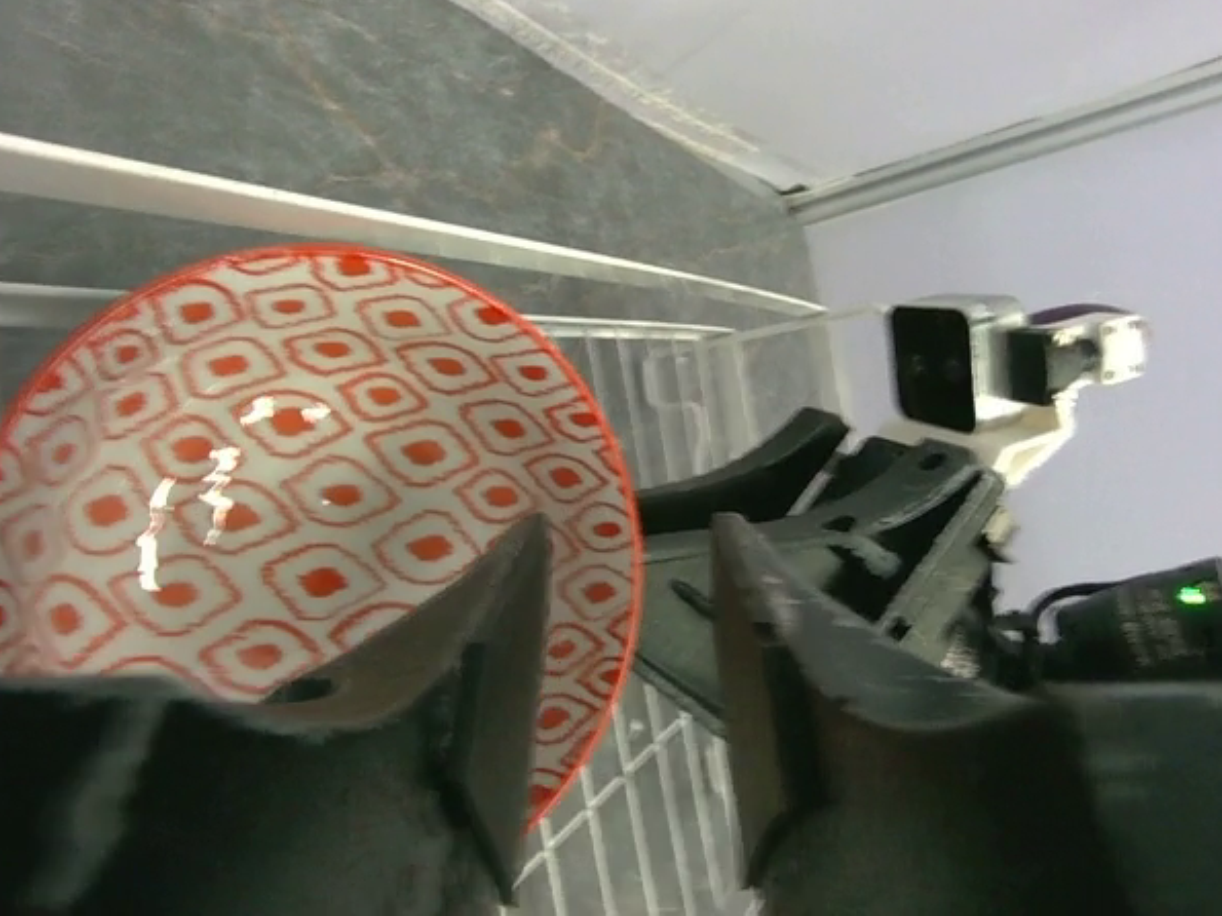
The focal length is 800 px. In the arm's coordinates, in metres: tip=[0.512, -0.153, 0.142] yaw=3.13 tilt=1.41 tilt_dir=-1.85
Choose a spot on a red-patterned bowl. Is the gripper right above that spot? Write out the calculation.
Red-patterned bowl: pixel (290, 434)
Where the gripper would land: (197, 594)
Error right in the picture: about -0.029 m (measured parallel to the ground, though from here the point appears right of the landing spot)
Error up in the picture: about 0.022 m
Picture right, in the arm's axes = (cos(yaw), sin(yaw)) = (cos(3.13), sin(3.13)) = (-1.000, 0.012)
Picture up, in the arm's axes = (-sin(yaw), cos(yaw)) = (-0.012, -1.000)
Move = error right * picture right + error up * picture up = -0.029 * (-1.000, 0.012) + 0.022 * (-0.012, -1.000) = (0.029, -0.022) m
Goal = tip + move = (0.512, -0.153) + (0.029, -0.022) = (0.541, -0.175) m
Length of the move = sqrt(0.029^2 + (-0.022)^2) = 0.036 m
Lined up (within 0.02 m)? 0.036 >= 0.02, so no
